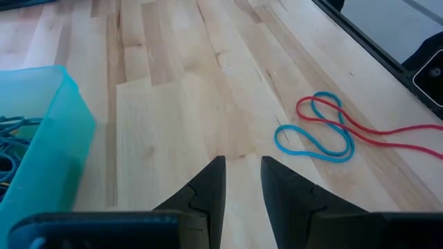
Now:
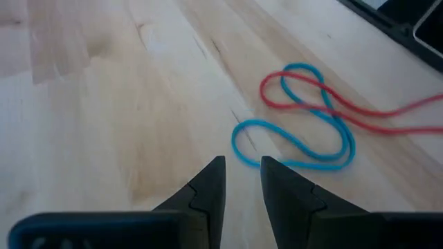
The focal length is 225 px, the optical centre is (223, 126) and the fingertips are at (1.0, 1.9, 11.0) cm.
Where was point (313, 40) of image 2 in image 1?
[339, 76]
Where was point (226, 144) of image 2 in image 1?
[270, 137]
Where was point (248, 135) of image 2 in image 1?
[285, 134]
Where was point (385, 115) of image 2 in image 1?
[381, 133]
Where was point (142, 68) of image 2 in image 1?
[219, 83]
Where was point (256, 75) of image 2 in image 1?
[294, 96]
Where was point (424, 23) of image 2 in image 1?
[421, 74]
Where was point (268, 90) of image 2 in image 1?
[302, 107]
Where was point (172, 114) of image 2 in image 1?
[237, 115]
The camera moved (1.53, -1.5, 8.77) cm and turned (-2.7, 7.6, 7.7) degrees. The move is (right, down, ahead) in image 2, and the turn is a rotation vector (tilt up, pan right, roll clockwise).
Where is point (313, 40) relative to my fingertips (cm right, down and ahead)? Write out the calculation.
Match in image 1: (339, 76)
Lens distortion: small
Without the rotation = (339, 76) rotated by (2.7, -7.6, -7.7) degrees = (297, 55)
Parallax in x = 297 - 313 = -16 px
Pixels from centre = 297 - 223 = 74 px
Depth = (focal length · move right - pixels from centre · move ahead) / parallax = (225 · 1.53 - 74 · 8.77) / (-16) = (344.25 - 648.98) / (-16) = -304.73 / (-16) = 19.0 cm
Right of the camera ≈ 7.8 cm
Down from the camera ≈ -7.4 cm
From the fingertips = (right, down, depth) - fingertips = (7.8, -7.4, 19.0) - (1.0, 1.9, 11.0) = (6.8, -9.3, 8.0) cm
Between the fingers? no
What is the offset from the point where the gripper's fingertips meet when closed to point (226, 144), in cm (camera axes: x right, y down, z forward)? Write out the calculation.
Match in image 1: (270, 137)
Lens distortion: small
Without the rotation = (270, 137) rotated by (2.7, -7.6, -7.7) degrees = (240, 122)
Parallax in y = 122 - 144 = -22 px
Pixels from centre = 122 - 126 = -4 px
Depth = (focal length · move down - pixels from centre · move ahead) / parallax = (225 · (-1.5) - (-4) · 8.77) / (-22) = (-337.5 - (-35.08)) / (-22) = -302.42 / (-22) = 13.7 cm
Right of the camera = (x - centre x) · depth / focal length = (226 - 223) · 13.7 / 225 = 0.2 cm
Down from the camera = (y - centre y) · depth / focal length = (144 - 126) · 13.7 / 225 = 1.1 cm
From the fingertips = (right, down, depth) - fingertips = (0.2, 1.1, 13.7) - (1.0, 1.9, 11.0) = (-0.8, -0.8, 2.7) cm
Between the fingers? no
